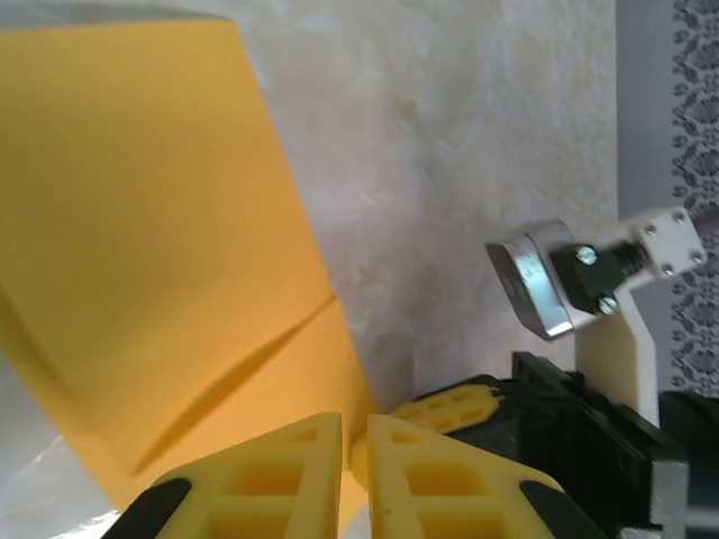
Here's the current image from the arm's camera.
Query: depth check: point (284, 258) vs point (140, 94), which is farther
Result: Point (284, 258) is the more distant one.
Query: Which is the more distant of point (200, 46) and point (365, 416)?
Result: That would be point (365, 416).
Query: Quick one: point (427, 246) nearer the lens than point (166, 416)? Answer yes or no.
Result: no
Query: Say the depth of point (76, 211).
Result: Around 11.1 cm.
